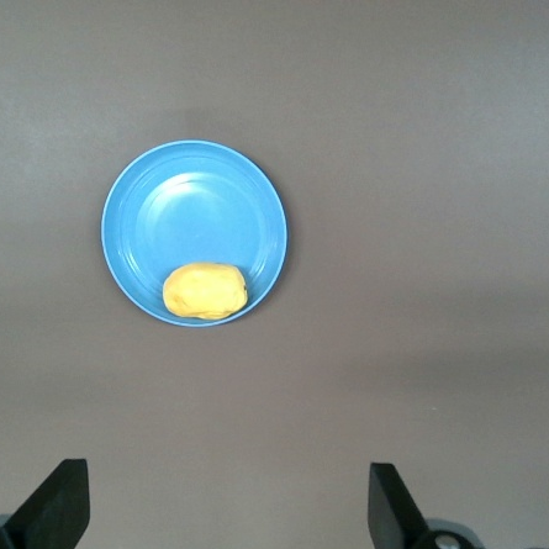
At the same distance, could all of the potato be captured in a frame sized to just contain the plate at (191,202)? Answer: yes
Is a small cleared corner of the counter enough for the plate at (191,202) if it's enough for the potato? Answer: no
Suppose the lens faces north horizontally: is the plate at (191,202) more to the west or east of the image centre? Answer: west
